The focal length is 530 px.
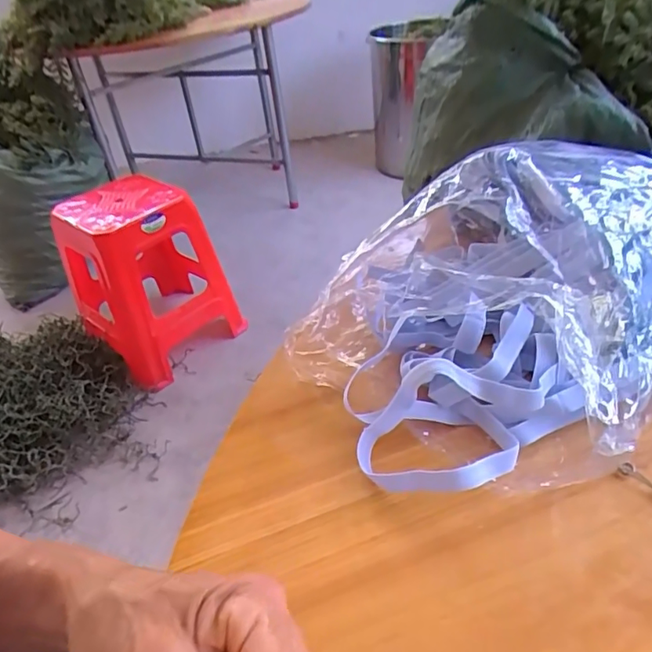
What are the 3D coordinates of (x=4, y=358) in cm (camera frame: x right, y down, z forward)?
(-88.9, 9.0, 147.3)

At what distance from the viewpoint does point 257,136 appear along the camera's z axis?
2665 millimetres

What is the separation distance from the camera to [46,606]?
22.3 centimetres

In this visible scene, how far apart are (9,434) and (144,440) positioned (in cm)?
31.2

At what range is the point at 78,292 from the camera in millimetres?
1558

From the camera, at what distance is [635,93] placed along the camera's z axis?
59.9 cm

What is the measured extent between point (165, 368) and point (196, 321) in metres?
0.173

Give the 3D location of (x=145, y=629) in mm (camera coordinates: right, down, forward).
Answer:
(-61, 103, 181)

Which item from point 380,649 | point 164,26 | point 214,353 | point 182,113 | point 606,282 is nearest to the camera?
point 380,649

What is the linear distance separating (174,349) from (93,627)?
1.434m

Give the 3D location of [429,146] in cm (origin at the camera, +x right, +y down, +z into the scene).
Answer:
(14.6, -25.2, 74.9)

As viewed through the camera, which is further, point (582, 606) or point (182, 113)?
point (182, 113)

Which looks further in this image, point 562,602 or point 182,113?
point 182,113

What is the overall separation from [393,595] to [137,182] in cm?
155.0

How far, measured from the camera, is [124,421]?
1387 millimetres

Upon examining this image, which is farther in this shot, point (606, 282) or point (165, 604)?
point (606, 282)

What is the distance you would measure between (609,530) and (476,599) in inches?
3.05

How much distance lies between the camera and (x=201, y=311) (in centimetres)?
159.9

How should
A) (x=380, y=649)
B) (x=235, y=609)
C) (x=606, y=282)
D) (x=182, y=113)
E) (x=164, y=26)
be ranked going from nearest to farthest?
(x=235, y=609)
(x=380, y=649)
(x=606, y=282)
(x=164, y=26)
(x=182, y=113)

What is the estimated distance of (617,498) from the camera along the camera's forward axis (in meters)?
0.279

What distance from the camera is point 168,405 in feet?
4.832

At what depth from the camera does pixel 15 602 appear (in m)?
0.238

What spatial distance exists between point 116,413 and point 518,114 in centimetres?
118.4
